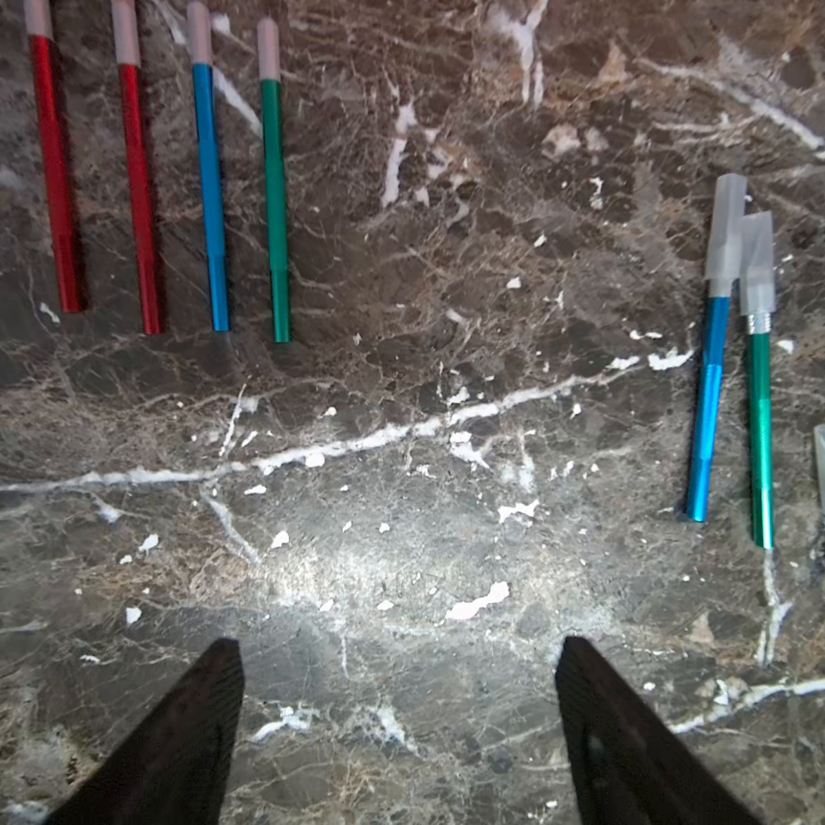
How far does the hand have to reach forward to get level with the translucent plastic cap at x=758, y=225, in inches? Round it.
6 in forward.
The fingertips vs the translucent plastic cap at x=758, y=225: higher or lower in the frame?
In the frame, the fingertips appear lower than the translucent plastic cap at x=758, y=225.
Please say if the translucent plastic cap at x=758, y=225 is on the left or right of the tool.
Right, that's it.
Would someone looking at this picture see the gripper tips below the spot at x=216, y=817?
No.
